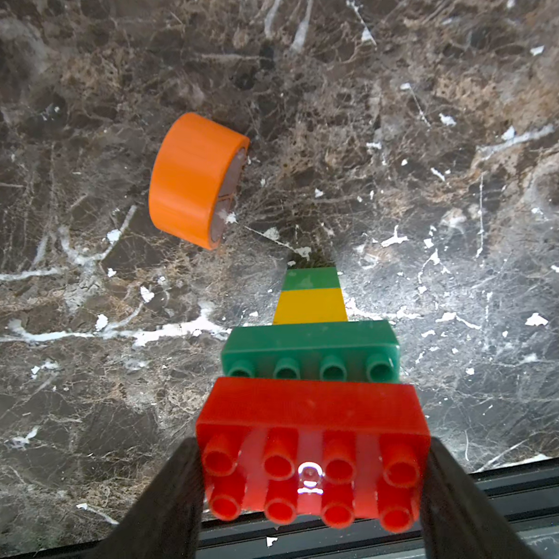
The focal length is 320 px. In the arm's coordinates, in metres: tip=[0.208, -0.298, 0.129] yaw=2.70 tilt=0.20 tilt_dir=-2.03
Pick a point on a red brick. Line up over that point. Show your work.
Red brick: at (312, 415)
Where the gripper would land: (308, 456)
Gap right in the image ≈ 0.002 m
Gap up in the image ≈ 0.017 m
Image right, in the arm's axes = (cos(yaw), sin(yaw)) = (cos(2.70), sin(2.70)) = (-0.904, 0.427)
Image up, in the arm's axes = (-sin(yaw), cos(yaw)) = (-0.427, -0.904)
Move = gap right · image right + gap up · image up = 0.002 · (-0.904, 0.427) + 0.017 · (-0.427, -0.904) = (-0.009, -0.015) m
Goal = tip + move = (0.208, -0.298) + (-0.009, -0.015) = (0.199, -0.313) m
Length of the move = √((-0.009)² + (-0.015)²) = 0.017 m
Lined up to begin with (within 0.02 m)? 0.017 < 0.02, so yes
